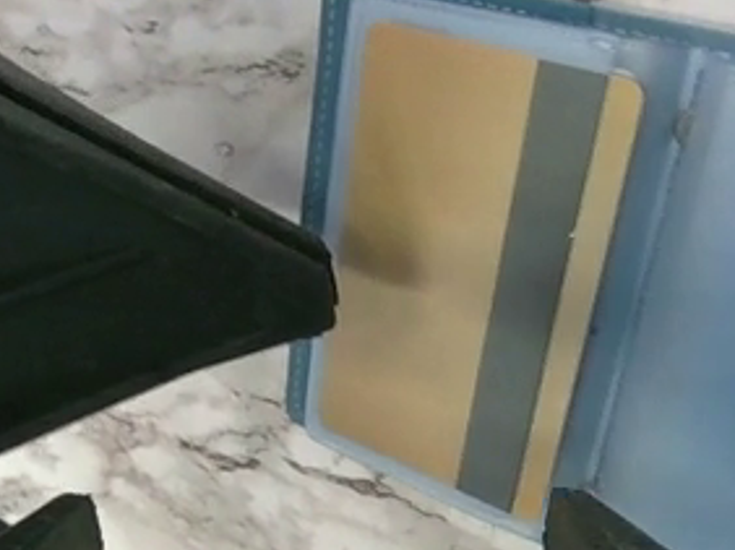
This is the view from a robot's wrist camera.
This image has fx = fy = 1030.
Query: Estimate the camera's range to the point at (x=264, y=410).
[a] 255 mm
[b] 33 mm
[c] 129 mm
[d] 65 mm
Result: [a] 255 mm
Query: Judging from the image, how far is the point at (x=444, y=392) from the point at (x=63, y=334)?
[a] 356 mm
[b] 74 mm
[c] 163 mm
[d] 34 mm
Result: [b] 74 mm
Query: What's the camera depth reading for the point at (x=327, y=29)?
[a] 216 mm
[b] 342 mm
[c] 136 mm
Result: [a] 216 mm
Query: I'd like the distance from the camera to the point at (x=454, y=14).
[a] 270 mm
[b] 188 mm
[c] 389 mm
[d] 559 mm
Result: [b] 188 mm
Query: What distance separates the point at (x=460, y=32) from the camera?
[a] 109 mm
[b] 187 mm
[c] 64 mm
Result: [b] 187 mm
